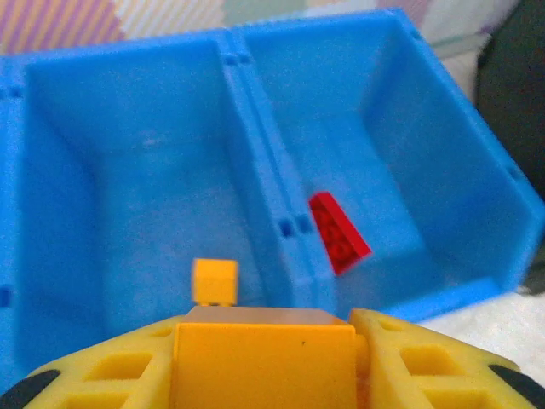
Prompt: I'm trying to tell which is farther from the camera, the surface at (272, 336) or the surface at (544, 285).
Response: surface at (544, 285)

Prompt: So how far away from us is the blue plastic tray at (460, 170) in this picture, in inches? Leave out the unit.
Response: 9.7

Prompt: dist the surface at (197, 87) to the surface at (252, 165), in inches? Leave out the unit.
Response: 4.3

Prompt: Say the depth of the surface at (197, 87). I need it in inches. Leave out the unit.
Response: 10.9

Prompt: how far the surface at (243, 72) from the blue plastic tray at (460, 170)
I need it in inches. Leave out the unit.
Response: 6.8

